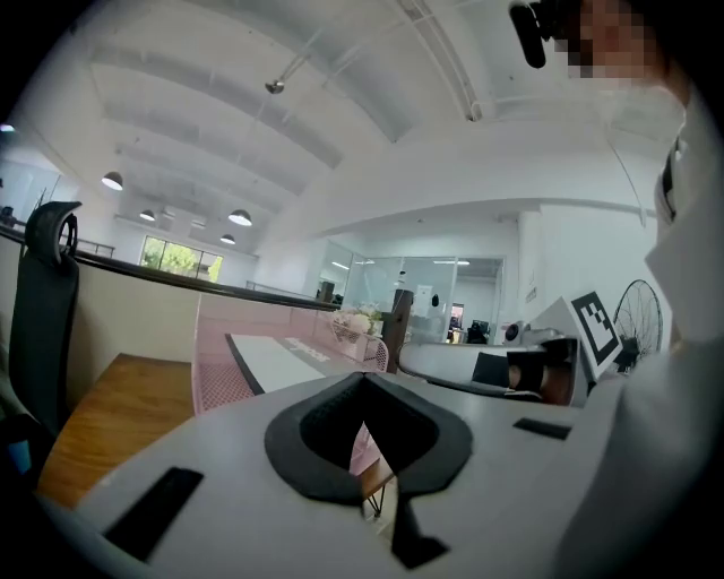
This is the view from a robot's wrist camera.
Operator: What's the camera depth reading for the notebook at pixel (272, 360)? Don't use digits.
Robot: Twenty centimetres.
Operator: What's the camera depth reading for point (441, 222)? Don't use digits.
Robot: Three hundred seventeen centimetres.
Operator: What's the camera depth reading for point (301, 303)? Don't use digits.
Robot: Seventy-eight centimetres.
